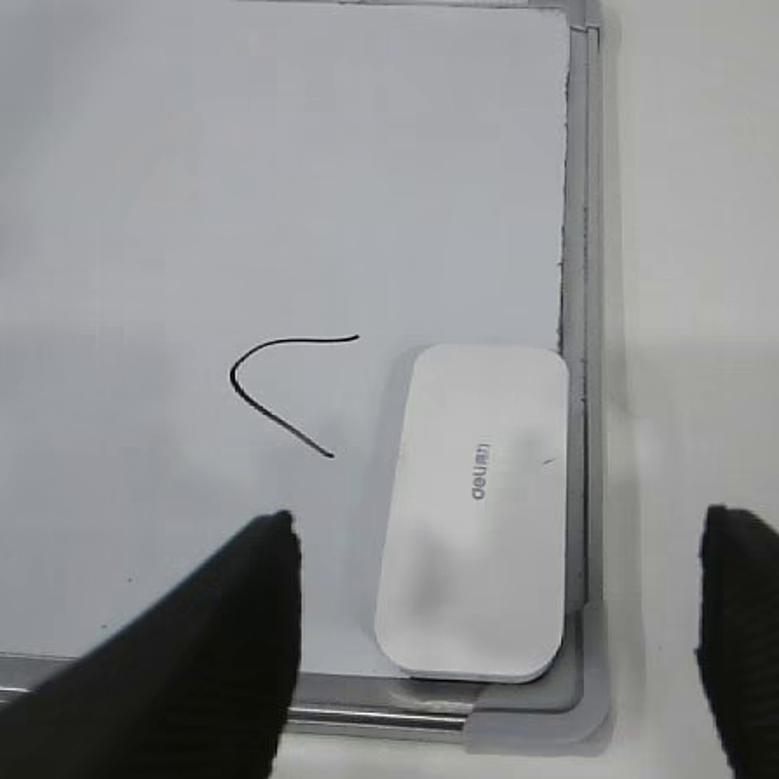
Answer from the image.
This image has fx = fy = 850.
the eraser breadth (millimeters): 62
the eraser depth estimate (millimeters): 298
